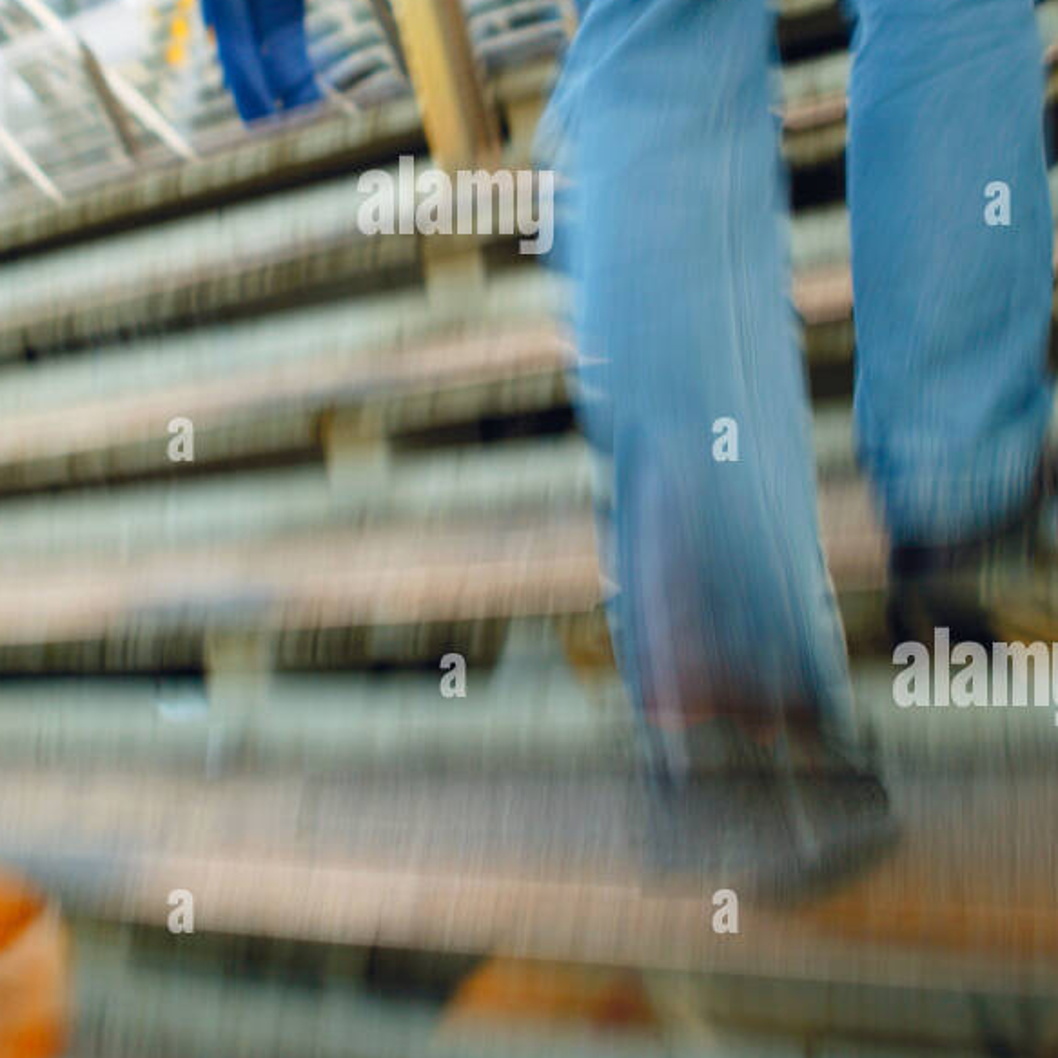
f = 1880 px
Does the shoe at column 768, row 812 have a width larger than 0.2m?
no

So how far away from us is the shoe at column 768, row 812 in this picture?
Approximately 1.3m.

